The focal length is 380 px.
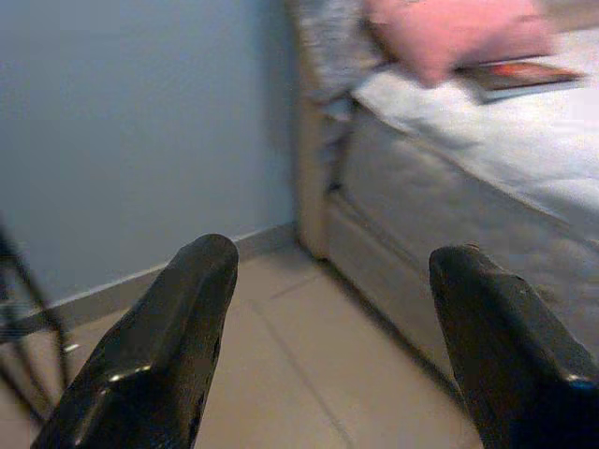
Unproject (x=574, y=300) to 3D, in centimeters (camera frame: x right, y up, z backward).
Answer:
(36.8, -10.3, -52.1)

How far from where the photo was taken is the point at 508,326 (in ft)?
0.215

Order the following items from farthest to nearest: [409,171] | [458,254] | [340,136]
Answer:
1. [340,136]
2. [409,171]
3. [458,254]

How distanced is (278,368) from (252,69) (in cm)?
70.2

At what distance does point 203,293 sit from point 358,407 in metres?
0.848

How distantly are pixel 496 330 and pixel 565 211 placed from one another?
1.751 ft

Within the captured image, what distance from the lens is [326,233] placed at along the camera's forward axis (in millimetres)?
1102

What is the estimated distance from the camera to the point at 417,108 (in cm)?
71.6

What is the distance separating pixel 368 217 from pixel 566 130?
43.1 centimetres

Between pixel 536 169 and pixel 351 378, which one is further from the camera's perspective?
pixel 351 378

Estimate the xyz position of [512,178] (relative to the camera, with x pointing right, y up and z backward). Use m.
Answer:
(0.306, 0.070, -0.563)

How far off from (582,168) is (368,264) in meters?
0.528

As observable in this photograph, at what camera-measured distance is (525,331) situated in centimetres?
6.3

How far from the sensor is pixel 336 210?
1.002 m

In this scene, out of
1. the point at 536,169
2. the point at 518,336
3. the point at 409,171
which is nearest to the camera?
the point at 518,336

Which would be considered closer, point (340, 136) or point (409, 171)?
point (409, 171)

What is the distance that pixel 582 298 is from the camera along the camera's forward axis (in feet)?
1.678

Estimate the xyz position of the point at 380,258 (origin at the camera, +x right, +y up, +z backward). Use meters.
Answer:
(0.177, -0.079, -0.901)

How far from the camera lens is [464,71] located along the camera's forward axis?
2.458 ft

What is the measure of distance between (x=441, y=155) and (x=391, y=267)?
0.302 m

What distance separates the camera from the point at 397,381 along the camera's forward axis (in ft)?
2.818

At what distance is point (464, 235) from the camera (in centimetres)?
66.5
